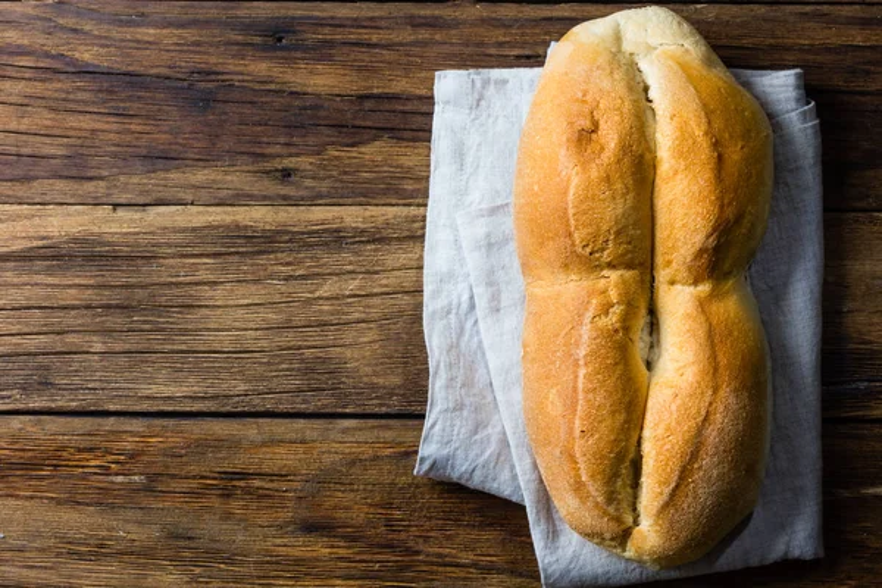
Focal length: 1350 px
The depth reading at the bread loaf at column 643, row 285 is 54.9 cm.
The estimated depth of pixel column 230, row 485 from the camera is 61.3 cm.
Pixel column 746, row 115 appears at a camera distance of 55.9 cm.
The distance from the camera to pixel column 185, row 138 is 63.3 cm.
